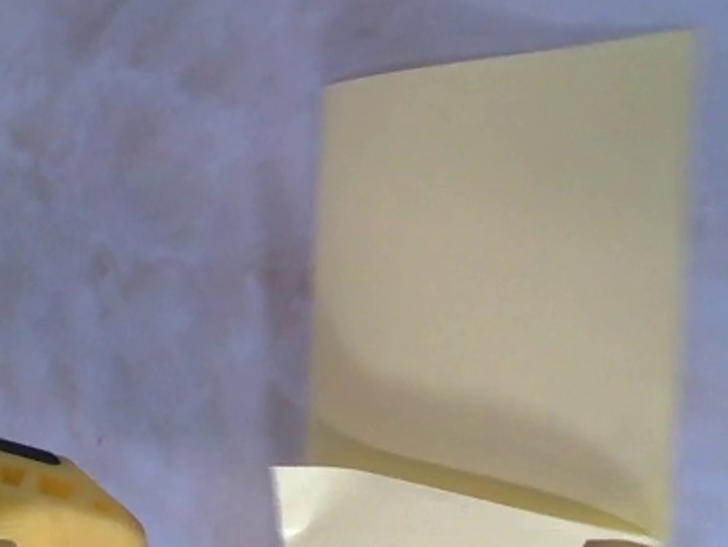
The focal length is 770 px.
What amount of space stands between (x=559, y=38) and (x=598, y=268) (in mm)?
53

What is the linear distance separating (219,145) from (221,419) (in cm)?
8.9

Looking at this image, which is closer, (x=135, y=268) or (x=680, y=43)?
(x=680, y=43)

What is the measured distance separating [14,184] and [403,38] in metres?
0.219

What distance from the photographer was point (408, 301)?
0.660ft

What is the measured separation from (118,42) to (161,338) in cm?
11.7

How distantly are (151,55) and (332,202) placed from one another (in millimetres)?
107

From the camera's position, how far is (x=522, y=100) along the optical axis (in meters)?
0.183

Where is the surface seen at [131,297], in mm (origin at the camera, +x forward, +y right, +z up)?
(280, -87, -9)

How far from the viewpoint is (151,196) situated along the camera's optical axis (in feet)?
0.898

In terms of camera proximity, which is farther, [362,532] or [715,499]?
[362,532]

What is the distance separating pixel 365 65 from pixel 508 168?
5.4cm

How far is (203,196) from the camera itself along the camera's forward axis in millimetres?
255

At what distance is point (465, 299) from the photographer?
0.191 m

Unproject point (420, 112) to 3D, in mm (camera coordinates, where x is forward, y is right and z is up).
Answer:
(201, 14, 41)

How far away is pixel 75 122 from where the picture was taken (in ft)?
1.013

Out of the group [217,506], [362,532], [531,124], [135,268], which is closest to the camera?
[531,124]

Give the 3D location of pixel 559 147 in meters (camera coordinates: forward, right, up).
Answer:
(0.177, 0.043, 0.028)

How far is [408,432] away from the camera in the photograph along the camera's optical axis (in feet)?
0.655

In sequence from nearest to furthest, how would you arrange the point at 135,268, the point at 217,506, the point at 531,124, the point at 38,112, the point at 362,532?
1. the point at 531,124
2. the point at 362,532
3. the point at 217,506
4. the point at 135,268
5. the point at 38,112

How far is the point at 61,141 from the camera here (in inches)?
12.42

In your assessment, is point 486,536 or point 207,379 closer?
point 486,536

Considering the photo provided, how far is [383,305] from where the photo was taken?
206mm
